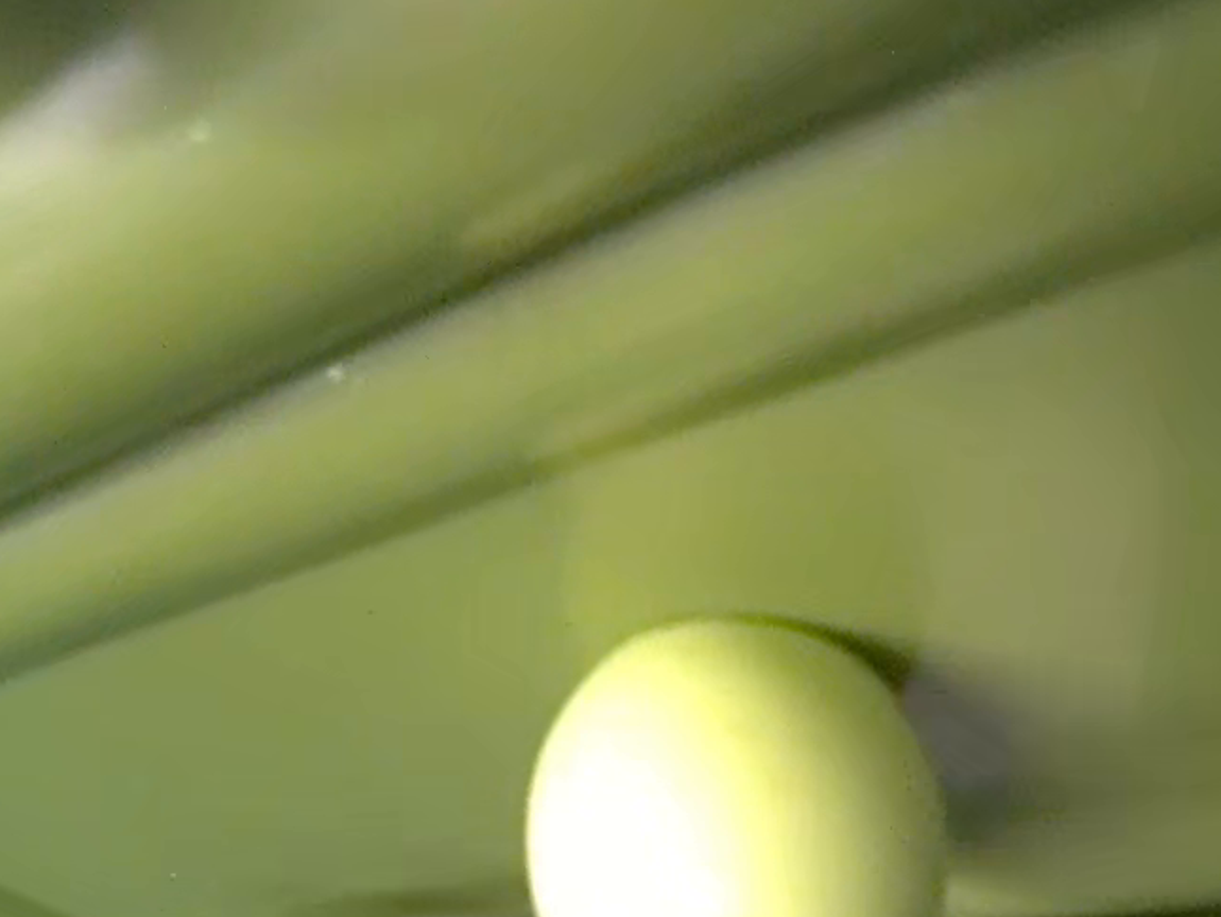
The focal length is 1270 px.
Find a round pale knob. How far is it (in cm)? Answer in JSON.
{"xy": [728, 829], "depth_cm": 6.2}
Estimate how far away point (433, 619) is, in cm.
7.3
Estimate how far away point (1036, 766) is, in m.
0.075
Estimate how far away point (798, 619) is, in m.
0.069
